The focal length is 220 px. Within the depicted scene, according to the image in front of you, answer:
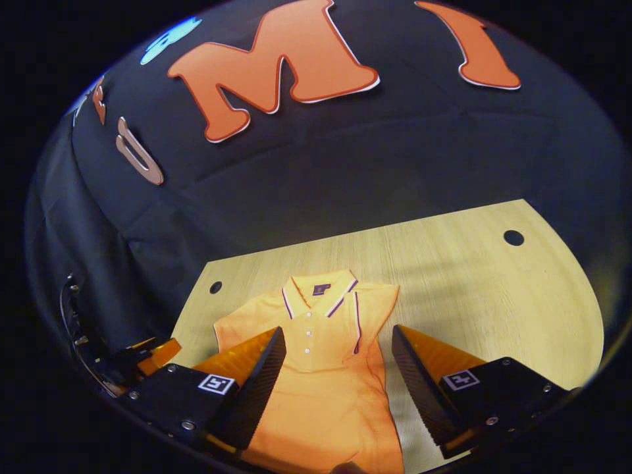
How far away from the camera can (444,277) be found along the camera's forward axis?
0.345 meters

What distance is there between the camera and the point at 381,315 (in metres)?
0.335

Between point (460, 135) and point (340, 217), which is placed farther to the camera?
point (340, 217)

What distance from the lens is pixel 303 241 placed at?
2.019 ft

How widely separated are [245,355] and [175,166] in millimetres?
545

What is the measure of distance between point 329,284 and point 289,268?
0.483ft

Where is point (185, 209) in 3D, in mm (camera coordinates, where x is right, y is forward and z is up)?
(-409, 564, 101)

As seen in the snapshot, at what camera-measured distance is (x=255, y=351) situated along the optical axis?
107 mm

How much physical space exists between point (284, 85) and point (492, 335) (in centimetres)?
59.1

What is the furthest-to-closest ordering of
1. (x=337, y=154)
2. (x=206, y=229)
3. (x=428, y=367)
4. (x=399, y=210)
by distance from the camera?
1. (x=206, y=229)
2. (x=399, y=210)
3. (x=337, y=154)
4. (x=428, y=367)

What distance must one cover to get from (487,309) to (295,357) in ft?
1.174

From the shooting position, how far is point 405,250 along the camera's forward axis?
0.443m

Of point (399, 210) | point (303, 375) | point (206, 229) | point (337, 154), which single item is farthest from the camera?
point (206, 229)

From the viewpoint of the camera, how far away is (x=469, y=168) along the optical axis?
0.352 metres

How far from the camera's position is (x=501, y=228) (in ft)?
1.157

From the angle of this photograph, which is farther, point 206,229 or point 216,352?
point 206,229

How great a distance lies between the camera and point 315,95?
0.290m

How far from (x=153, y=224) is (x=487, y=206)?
1105mm

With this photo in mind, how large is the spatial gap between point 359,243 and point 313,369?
0.350 m

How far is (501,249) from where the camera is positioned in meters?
0.318

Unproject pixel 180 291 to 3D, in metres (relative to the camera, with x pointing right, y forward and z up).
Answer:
(-0.649, 0.824, -0.286)

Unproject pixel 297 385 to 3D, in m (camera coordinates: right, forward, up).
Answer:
(-0.039, 0.279, -0.288)

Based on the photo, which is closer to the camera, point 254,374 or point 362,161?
point 254,374
